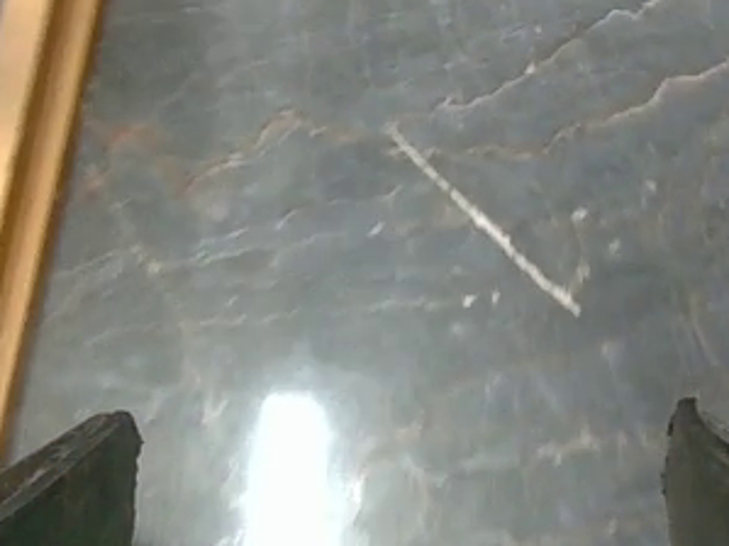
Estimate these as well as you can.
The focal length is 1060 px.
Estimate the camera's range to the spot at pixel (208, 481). Around 11.2 in.
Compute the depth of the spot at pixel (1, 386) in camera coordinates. Around 11.9 in.
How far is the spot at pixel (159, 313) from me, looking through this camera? Around 11.6 in.
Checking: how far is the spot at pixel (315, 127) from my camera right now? Around 11.2 in.
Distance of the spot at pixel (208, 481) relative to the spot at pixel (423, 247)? Around 3.4 in.
